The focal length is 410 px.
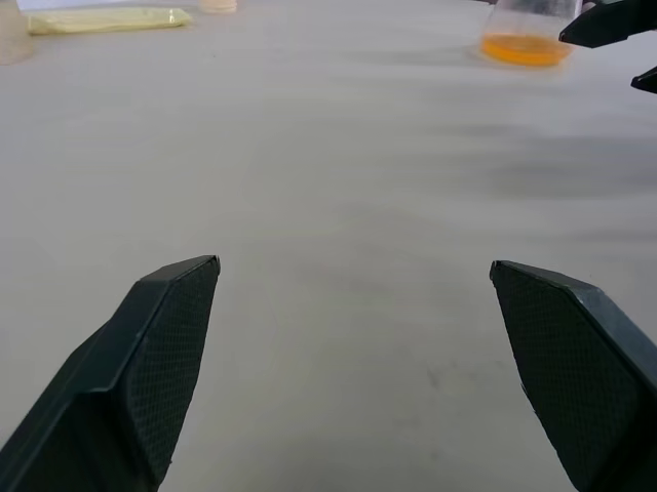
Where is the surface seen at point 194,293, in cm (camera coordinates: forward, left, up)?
(8.3, 2.7, -1.0)

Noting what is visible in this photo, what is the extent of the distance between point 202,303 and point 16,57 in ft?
1.485

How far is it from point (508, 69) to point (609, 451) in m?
0.428

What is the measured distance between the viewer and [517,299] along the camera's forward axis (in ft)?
0.297

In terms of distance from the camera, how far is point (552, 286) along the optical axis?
76 mm

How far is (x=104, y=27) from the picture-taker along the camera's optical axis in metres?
0.489

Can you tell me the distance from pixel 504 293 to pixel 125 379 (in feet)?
0.270

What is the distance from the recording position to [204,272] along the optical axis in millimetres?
91

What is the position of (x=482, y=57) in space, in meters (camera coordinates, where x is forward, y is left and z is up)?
(0.430, -0.166, 0.204)

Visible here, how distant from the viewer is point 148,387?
63 millimetres

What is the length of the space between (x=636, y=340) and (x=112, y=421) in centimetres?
8.0

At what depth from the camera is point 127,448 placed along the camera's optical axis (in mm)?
60

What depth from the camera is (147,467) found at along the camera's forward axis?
0.207 feet

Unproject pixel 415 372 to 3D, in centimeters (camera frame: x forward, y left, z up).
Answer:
(12.5, -2.7, -3.9)

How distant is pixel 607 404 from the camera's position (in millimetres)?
61

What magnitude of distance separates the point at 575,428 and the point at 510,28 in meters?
0.430

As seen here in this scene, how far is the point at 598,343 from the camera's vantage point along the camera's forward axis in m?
0.064

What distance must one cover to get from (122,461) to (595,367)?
75 mm
